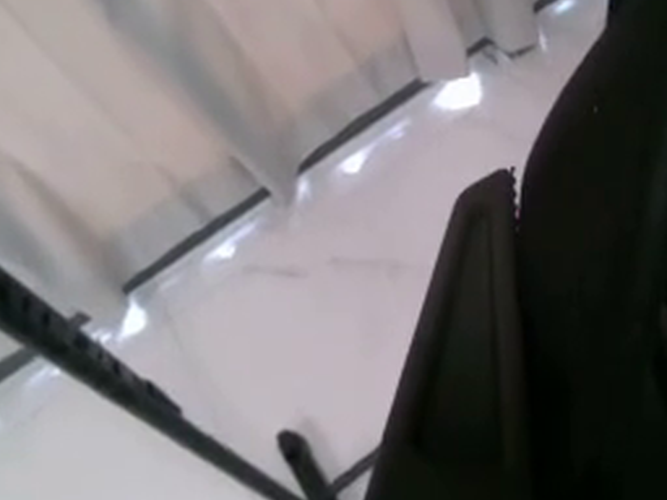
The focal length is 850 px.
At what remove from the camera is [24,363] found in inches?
65.99

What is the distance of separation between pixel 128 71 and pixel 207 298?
1.427 feet

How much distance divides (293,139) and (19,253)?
20.41 inches

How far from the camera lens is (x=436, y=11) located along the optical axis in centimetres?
153.9

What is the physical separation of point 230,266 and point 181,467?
0.38 meters

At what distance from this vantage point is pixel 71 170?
5.065 ft

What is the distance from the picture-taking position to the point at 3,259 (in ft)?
4.92

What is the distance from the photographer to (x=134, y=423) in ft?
5.01

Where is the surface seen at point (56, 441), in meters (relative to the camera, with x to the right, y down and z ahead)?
(-0.476, 0.334, 1.572)

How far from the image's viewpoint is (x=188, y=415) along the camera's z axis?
4.915 ft

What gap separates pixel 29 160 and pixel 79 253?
0.19 m

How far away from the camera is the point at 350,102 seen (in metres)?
1.66

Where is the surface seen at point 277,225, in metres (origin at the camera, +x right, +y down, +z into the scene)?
(-0.100, -0.048, 1.657)

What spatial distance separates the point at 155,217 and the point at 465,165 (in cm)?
59.0

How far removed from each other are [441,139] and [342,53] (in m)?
0.25

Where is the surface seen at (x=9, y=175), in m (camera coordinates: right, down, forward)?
(-0.529, -0.125, 1.487)

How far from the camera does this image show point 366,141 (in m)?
1.68

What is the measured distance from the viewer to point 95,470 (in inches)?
59.33
